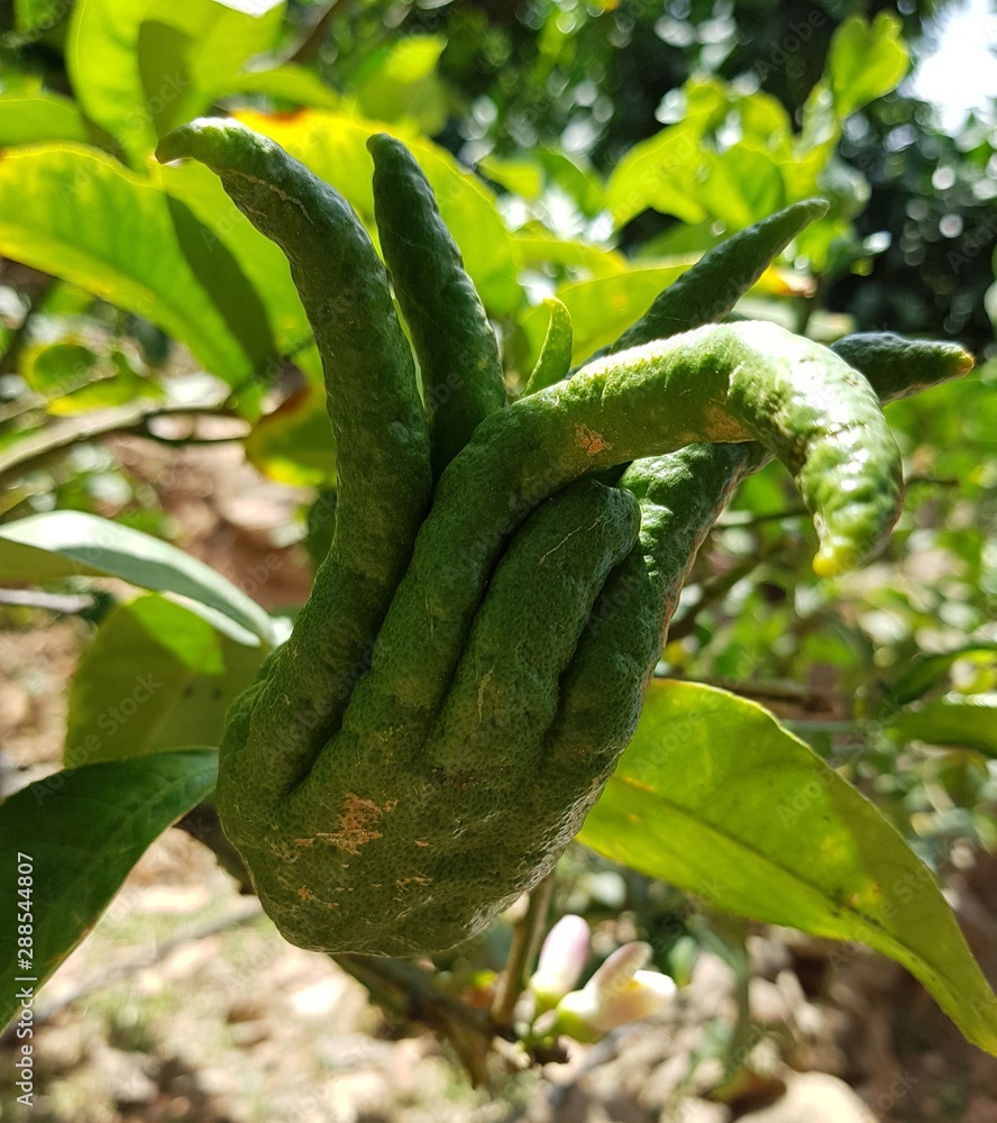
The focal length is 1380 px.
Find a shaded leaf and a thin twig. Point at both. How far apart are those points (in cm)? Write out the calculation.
Shaded leaf: pixel (152, 683), depth: about 28.9 cm
Thin twig: pixel (522, 952), depth: about 27.7 cm
Offset in the image plane: about 9.4 cm
Depth offset = 28.9 - 27.7 = 1.2 cm
Total distance = sqrt(offset in the image plane^2 + depth offset^2) = sqrt(9.4^2 + 1.2^2) = 9.5 cm
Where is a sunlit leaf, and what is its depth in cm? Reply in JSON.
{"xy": [441, 171], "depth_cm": 27.5}
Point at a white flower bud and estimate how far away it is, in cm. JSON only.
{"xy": [614, 995], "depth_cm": 26.7}
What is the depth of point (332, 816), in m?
0.19
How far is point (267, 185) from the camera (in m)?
0.17
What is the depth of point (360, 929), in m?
0.20
